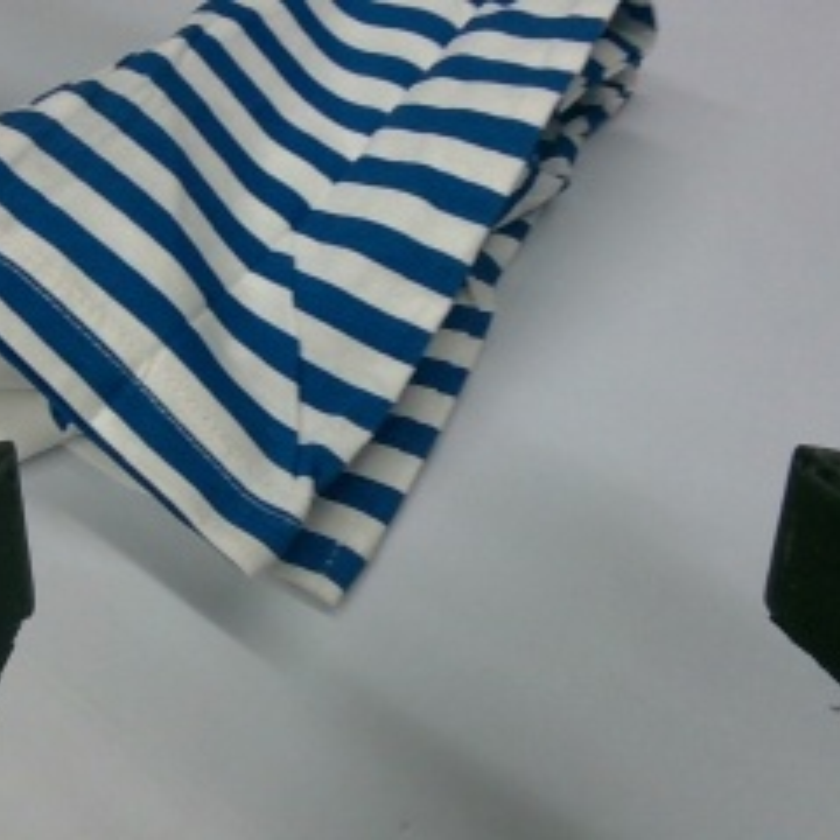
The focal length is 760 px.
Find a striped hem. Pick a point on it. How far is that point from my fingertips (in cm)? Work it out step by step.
Where the fingertips would meet: pixel (387, 463), depth ≈ 11.2 cm
Striped hem: pixel (288, 299), depth ≈ 19.0 cm
Forward = object depth − fingertip depth = 19.0 − 11.2 = 7.8 cm
Right of the fingertips ≈ -1.8 cm
Down from the fingertips ≈ -3.6 cm
Straight-line distance = √(forward² + right² + down²) = √(7.8² + (-1.8)² + (-3.6)²) = 8.8 cm
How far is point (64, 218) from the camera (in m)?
0.18
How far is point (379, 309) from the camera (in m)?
0.18
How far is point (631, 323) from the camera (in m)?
0.20
